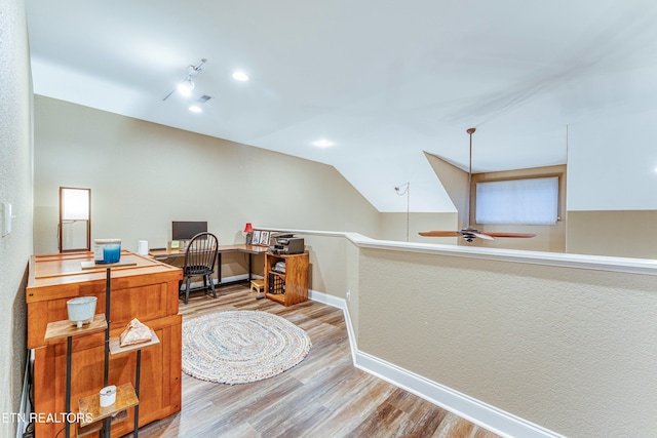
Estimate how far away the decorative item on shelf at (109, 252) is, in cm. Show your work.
Endpoints: (93, 251), (121, 251)
Physical size ~ 14.5 cm
Apparent size = 121 - 93 = 28 px
Focal length ~ 270 px
Distance from the camera = focal length * physical size / apparent size = 270 * 14.5 / 28 = 139.8 cm
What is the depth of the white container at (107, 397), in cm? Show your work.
Endpoints: (107, 385), (107, 407)
Physical size ~ 10.0 cm
Apparent size = 407 - 385 = 22 px
Distance from the camera = focal length * physical size / apparent size = 270 * 10.0 / 22 = 122.7 cm
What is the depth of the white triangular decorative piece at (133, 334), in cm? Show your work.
Endpoints: (119, 336), (152, 336)
Physical size ~ 16.1 cm
Apparent size = 152 - 119 = 33 px
Distance from the camera = focal length * physical size / apparent size = 270 * 16.1 / 33 = 131.7 cm
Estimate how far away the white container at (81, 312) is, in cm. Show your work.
Endpoints: (80, 296), (80, 327)
Physical size ~ 13.5 cm
Apparent size = 327 - 296 = 31 px
Distance from the camera = focal length * physical size / apparent size = 270 * 13.5 / 31 = 117.6 cm
